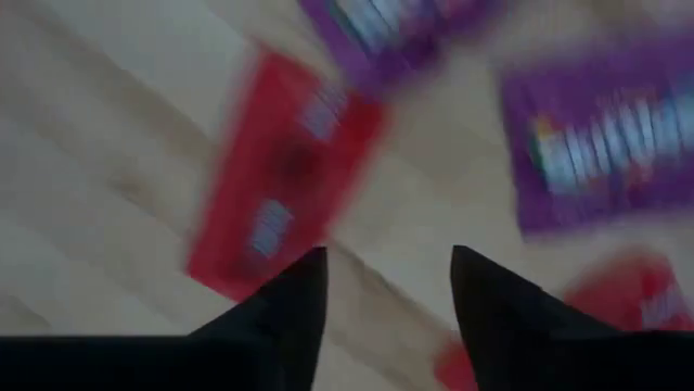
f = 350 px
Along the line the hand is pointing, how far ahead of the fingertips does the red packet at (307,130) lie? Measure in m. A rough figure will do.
about 0.05 meters
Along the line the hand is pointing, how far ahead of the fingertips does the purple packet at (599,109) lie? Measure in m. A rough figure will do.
about 0.04 meters
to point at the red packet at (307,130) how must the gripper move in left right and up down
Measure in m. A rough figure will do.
left: 0.03 meters, then up: 0.03 meters
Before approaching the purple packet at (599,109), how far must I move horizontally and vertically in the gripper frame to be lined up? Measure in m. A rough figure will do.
right: 0.08 meters, then up: 0.04 meters
